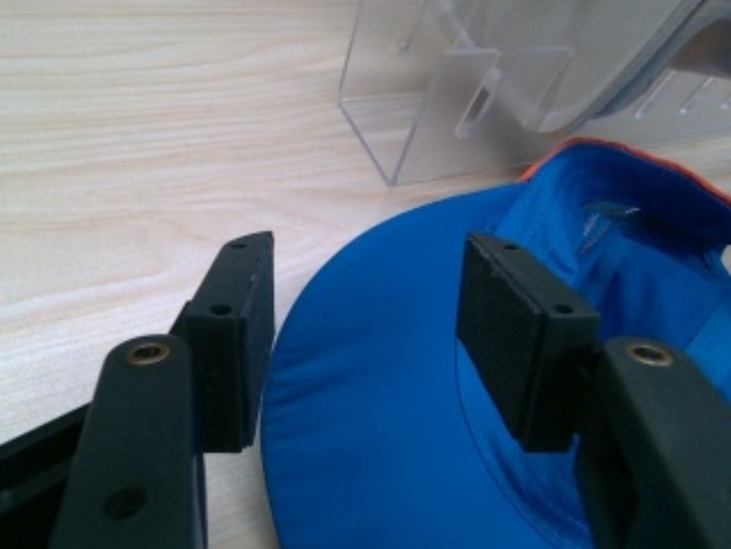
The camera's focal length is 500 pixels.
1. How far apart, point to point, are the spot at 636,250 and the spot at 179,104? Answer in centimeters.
Roughly 20.8 cm
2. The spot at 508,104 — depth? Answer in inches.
Roughly 8.5 in
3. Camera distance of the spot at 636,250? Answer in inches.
Roughly 7.9 in
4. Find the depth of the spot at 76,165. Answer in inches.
Roughly 7.5 in
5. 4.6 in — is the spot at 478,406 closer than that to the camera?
No
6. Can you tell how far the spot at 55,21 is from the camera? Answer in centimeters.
Roughly 24.2 cm
